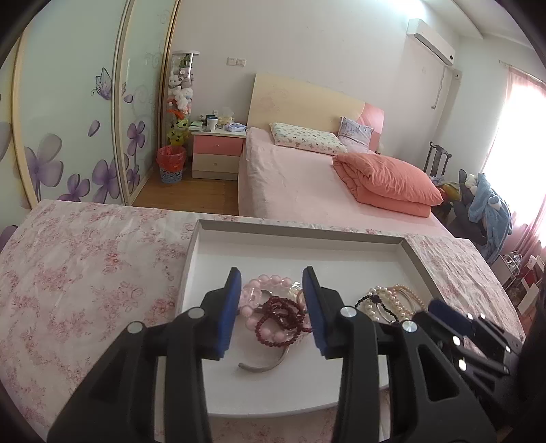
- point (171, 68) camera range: 51.5in
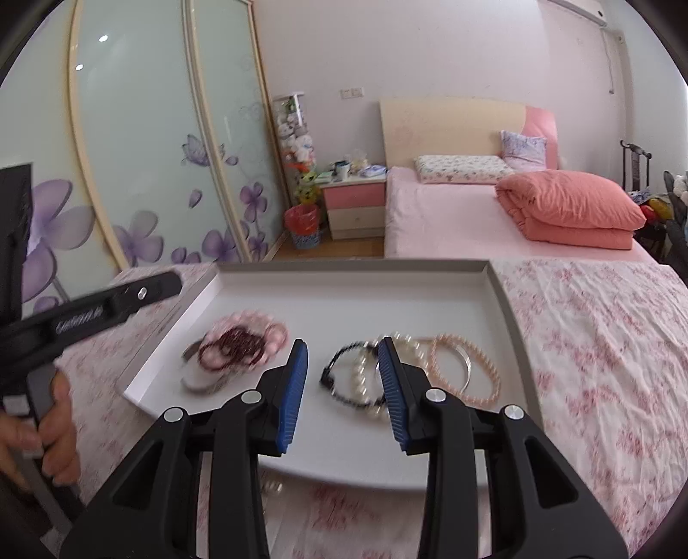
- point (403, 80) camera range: 60.9in
